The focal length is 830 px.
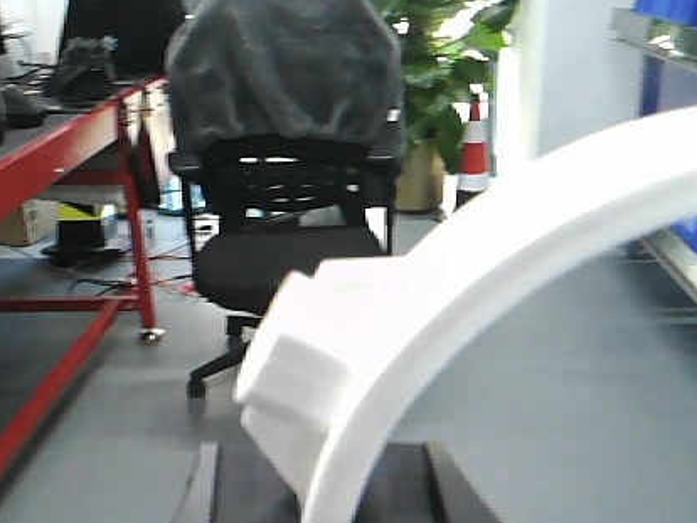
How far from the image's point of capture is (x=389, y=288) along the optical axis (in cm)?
9.6

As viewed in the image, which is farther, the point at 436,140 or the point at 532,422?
the point at 436,140

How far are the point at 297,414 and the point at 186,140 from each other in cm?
225.4

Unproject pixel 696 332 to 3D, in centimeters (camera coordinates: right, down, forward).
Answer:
(99.7, 20.5, 244.1)

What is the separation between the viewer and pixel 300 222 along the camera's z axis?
253.5cm

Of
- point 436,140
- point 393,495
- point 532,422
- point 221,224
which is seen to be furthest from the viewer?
point 436,140

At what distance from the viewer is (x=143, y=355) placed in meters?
2.480

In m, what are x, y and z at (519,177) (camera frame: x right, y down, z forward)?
(0.020, -0.010, 0.100)

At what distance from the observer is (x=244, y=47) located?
2229mm

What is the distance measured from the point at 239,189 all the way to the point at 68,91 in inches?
21.02

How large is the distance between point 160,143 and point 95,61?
1.394 ft

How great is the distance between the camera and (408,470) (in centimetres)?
9.5

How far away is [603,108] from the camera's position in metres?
2.817

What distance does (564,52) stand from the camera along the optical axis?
2.779 metres

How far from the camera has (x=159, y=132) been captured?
2.617 meters

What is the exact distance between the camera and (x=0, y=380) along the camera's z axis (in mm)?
2349

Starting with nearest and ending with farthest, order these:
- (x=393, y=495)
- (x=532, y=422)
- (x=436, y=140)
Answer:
1. (x=393, y=495)
2. (x=532, y=422)
3. (x=436, y=140)

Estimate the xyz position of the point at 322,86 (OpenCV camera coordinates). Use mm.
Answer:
(-72, -475, 2265)

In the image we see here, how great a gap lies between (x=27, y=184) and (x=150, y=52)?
3.149 ft

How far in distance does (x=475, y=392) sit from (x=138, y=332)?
43.26 inches

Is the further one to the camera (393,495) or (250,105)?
(250,105)

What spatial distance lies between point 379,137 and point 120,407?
101.2 centimetres

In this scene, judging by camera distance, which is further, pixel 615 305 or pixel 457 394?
pixel 615 305
